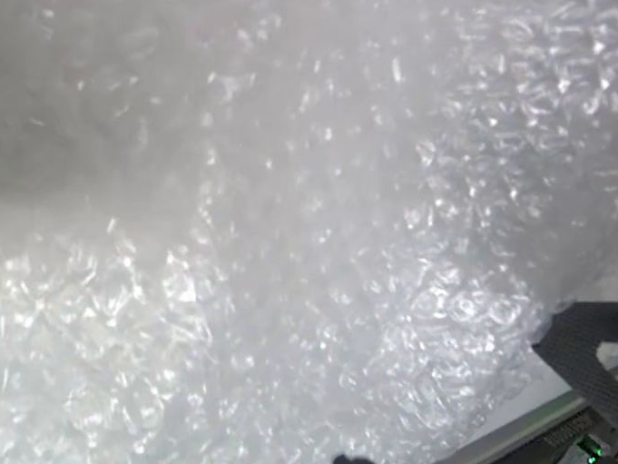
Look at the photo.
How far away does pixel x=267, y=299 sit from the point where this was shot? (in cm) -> 17.0
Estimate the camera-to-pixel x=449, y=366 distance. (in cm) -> 26.6
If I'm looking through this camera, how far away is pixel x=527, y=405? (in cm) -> 36.2
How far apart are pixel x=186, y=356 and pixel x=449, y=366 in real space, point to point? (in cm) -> 13.5
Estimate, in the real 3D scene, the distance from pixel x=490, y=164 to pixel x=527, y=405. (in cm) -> 18.3
